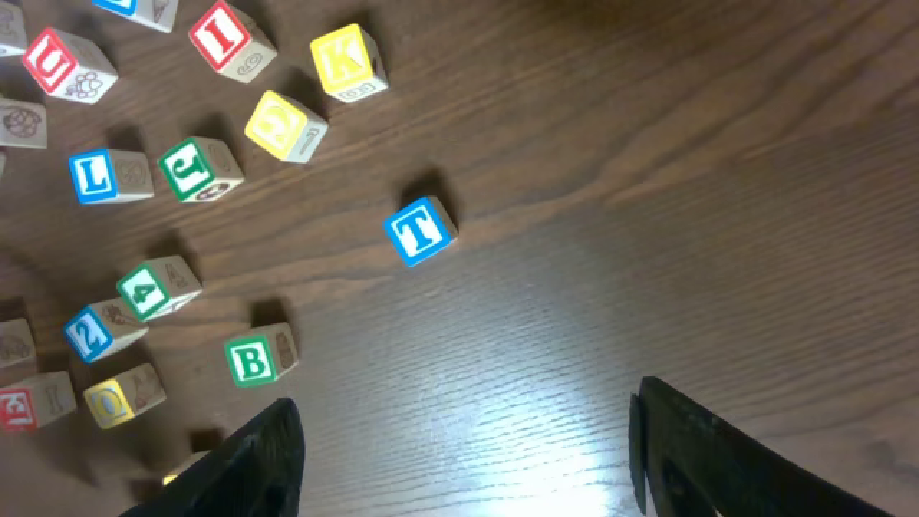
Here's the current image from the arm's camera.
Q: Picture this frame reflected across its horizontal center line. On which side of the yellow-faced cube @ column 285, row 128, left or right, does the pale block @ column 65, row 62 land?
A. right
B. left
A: B
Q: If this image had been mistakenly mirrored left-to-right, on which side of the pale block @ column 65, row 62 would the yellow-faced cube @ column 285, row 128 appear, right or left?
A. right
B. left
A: B
